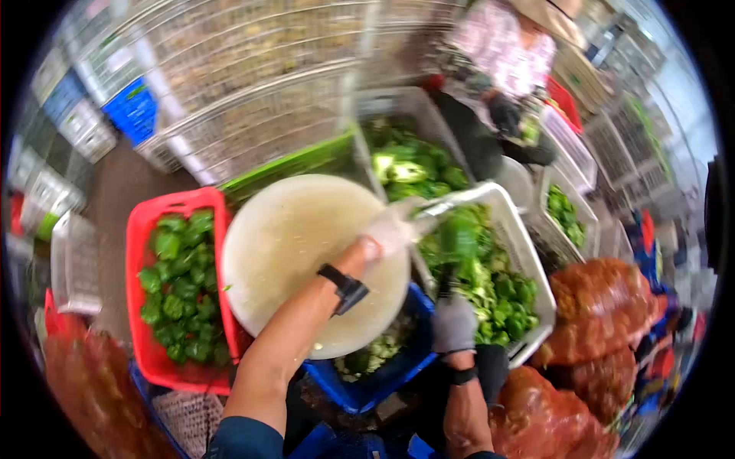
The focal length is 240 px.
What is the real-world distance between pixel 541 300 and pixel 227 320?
98.0 centimetres

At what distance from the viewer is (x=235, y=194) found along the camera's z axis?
0.69 metres

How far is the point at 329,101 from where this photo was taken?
0.57 m

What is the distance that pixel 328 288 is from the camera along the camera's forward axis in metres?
0.32

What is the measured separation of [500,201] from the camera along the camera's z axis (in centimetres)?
71.7

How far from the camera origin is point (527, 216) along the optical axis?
846 millimetres

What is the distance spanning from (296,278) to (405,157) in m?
0.48

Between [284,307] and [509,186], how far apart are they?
3.349 ft

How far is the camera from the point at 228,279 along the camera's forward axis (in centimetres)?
50.0

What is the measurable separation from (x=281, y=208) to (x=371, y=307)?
1.088 feet

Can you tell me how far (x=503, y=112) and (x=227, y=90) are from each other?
0.68 metres

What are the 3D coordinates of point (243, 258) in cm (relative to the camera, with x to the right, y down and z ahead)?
(-30.0, 10.7, 51.9)

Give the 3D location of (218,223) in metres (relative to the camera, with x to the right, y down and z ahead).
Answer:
(-0.404, 0.022, 0.556)

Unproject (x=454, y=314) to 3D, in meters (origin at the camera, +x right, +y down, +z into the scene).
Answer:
(0.171, 0.190, 0.400)

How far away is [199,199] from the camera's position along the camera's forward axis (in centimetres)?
56.4

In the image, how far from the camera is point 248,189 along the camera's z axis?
712 mm

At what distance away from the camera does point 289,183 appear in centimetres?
61.0
